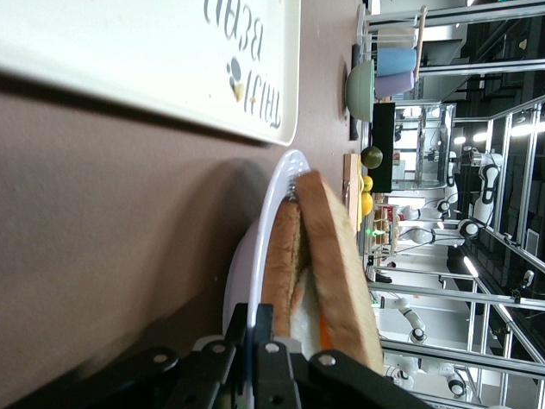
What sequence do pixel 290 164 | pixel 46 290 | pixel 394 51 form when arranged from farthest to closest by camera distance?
pixel 394 51
pixel 290 164
pixel 46 290

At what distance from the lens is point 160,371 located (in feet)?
0.340

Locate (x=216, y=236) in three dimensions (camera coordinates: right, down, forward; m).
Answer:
(-0.032, 0.019, 0.192)

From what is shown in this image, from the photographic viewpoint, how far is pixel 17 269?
87mm

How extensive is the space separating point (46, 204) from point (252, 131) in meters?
0.139

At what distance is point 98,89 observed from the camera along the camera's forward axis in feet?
0.331

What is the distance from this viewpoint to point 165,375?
105 mm

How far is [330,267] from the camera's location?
0.663ft

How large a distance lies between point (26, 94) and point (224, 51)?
0.401 feet

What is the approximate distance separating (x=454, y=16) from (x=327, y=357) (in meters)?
1.250

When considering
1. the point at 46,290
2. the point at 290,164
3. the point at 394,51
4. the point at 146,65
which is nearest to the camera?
the point at 46,290

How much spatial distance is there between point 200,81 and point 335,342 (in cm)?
15.8

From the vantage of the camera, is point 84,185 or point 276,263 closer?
point 84,185

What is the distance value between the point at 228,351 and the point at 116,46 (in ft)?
0.365

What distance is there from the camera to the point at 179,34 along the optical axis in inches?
5.79

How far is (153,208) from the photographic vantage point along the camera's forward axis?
0.452 ft

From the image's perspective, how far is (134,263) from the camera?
129 mm

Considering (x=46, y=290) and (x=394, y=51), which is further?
(x=394, y=51)

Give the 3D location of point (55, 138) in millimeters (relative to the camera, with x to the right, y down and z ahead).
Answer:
(-62, -19, 95)

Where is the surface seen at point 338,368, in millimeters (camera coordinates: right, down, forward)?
(21, 52, 104)

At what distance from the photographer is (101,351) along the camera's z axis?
11.4 cm

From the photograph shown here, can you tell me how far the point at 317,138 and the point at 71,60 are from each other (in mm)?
390
